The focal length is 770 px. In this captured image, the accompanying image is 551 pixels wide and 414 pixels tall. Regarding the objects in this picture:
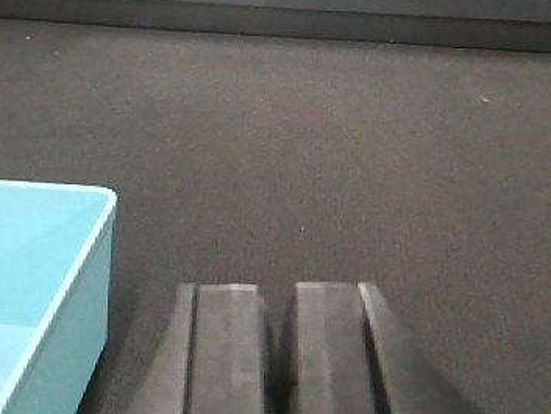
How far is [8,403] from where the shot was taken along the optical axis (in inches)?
12.13

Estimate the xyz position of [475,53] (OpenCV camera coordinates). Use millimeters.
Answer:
(250, -192, 954)

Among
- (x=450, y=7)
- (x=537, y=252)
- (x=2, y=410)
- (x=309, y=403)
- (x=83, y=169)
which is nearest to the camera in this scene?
(x=309, y=403)

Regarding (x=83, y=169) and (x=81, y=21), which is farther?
(x=81, y=21)

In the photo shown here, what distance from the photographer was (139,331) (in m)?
0.49

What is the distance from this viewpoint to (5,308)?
1.600 feet

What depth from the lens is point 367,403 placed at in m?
0.09

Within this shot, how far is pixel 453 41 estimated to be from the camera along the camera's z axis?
96.7cm

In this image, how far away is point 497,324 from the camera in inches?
20.26

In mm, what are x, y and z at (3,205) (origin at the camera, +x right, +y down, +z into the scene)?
(-159, -1, 455)

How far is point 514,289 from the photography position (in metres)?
0.55

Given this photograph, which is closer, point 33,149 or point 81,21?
point 33,149

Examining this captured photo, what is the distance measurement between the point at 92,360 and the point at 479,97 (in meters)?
0.54

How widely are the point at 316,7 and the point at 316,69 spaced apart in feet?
0.38

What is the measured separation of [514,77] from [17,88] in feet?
1.82

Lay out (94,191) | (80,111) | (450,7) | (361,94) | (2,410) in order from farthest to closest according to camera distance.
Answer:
(450,7)
(361,94)
(80,111)
(94,191)
(2,410)

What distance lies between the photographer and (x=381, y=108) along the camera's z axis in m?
0.80

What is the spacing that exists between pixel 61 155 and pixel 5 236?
9.32 inches

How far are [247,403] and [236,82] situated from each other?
0.78m

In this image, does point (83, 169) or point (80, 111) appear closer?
point (83, 169)

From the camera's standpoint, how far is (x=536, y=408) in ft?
1.49

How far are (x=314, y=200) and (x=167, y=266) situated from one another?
0.14m

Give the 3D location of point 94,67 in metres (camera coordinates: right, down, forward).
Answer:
(-0.207, -0.159, 0.870)
